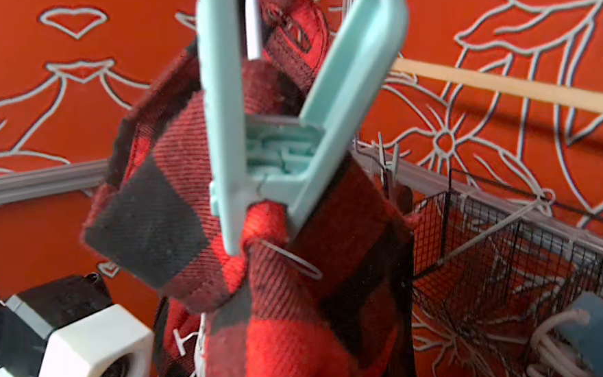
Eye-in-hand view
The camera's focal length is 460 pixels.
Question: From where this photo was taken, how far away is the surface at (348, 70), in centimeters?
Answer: 7.8 cm

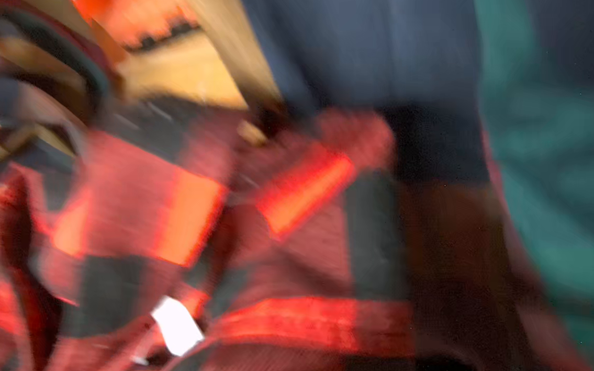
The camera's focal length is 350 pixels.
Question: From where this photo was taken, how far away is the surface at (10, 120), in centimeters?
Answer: 34.2 cm

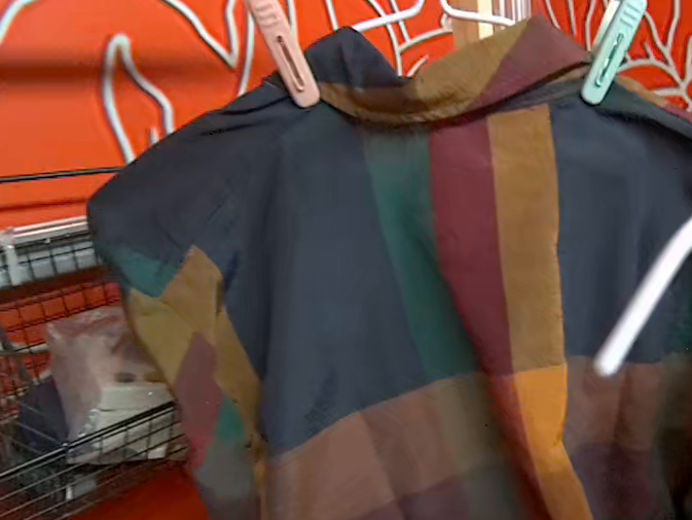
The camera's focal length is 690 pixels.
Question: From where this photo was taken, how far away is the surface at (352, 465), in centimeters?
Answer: 39.0 cm

